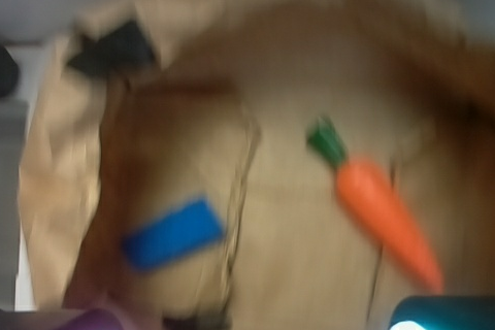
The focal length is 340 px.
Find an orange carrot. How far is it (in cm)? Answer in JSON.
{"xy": [383, 217], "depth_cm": 21.1}
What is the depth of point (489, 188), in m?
0.206
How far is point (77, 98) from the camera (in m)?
0.138
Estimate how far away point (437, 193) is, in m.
0.222
